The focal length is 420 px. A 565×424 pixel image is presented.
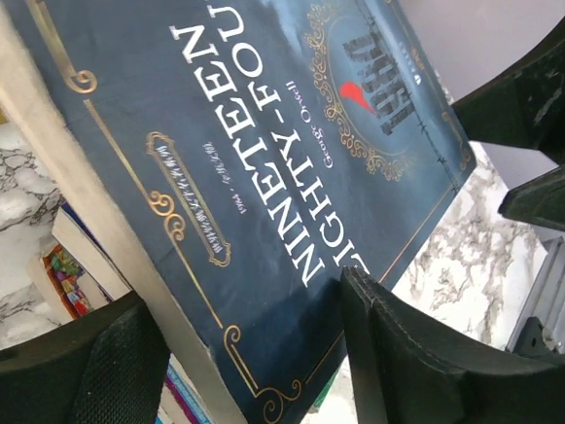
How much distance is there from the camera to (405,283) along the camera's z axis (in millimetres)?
447

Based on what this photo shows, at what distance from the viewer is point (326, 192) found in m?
0.153

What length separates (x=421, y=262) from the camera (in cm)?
47.7

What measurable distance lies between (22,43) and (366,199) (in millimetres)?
124

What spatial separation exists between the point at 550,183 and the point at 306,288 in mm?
115

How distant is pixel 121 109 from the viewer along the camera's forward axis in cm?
10.4

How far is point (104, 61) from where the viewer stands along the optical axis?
4.06 inches

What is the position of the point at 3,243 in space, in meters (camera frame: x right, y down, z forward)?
(-0.165, 0.019, 0.245)

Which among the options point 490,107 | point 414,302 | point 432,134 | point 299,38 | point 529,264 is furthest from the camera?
point 529,264

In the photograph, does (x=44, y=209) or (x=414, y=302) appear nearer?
(x=44, y=209)

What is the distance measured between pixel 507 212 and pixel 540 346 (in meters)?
0.472

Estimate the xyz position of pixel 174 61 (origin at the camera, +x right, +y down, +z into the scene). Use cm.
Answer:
(-3.0, -4.2, 11.9)

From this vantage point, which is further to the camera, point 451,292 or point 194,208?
point 451,292

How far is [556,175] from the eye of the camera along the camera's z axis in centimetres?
17.3

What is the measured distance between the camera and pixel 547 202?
17.7 centimetres

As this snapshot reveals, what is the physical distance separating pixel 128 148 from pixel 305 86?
8.0cm

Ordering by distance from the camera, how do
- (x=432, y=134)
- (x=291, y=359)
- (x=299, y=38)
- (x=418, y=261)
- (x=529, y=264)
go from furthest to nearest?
(x=529, y=264), (x=418, y=261), (x=432, y=134), (x=299, y=38), (x=291, y=359)

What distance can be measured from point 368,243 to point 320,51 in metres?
0.079

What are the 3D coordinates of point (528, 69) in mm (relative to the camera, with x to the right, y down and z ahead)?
(142, -82, 245)

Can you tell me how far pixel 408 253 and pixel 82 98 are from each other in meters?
0.139

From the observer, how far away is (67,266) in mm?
233

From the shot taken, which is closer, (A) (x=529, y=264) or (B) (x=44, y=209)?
(B) (x=44, y=209)

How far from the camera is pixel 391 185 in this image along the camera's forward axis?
0.185 m
